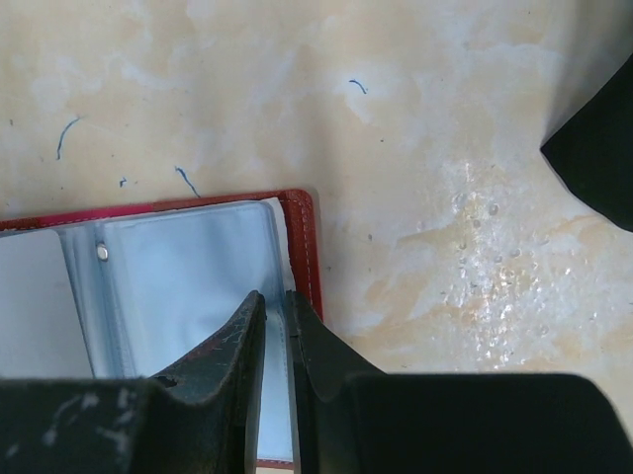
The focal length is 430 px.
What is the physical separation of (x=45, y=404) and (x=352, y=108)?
0.419 feet

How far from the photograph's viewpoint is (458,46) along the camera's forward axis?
135 mm

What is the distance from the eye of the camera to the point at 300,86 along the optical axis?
142 millimetres

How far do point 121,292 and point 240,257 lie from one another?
49 millimetres

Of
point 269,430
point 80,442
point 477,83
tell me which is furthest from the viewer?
point 269,430

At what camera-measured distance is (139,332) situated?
0.518 ft

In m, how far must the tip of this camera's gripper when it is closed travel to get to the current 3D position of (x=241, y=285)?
0.01

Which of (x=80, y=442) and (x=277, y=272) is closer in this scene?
(x=80, y=442)

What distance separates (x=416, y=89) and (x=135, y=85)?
0.10 meters

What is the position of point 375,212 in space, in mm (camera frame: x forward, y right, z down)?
(147, 20, -8)

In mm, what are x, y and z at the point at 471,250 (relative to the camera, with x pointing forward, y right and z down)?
(146, 51, 4)

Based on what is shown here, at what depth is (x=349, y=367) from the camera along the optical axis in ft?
0.27

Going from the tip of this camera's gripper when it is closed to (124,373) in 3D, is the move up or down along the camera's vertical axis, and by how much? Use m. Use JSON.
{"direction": "down", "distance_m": 0.032}

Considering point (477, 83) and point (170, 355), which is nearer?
point (477, 83)

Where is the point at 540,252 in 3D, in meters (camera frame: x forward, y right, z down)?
(0.144, 0.073, 0.005)

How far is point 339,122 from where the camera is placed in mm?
143

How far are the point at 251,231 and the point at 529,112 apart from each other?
0.10 m

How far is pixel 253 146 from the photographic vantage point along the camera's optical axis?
147 mm

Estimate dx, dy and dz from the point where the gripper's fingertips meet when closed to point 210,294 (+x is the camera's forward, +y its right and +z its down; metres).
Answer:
(0.004, -0.025, 0.000)

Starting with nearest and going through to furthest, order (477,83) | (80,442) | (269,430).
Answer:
(80,442), (477,83), (269,430)

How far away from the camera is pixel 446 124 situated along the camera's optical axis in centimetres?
13.9

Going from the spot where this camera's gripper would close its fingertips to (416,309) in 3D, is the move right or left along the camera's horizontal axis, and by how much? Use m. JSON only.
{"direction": "right", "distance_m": 0.049}

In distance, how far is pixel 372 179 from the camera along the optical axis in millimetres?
145

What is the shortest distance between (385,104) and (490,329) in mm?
84

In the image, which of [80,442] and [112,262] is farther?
[112,262]

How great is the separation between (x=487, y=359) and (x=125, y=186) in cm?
14.4

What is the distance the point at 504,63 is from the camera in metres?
0.14
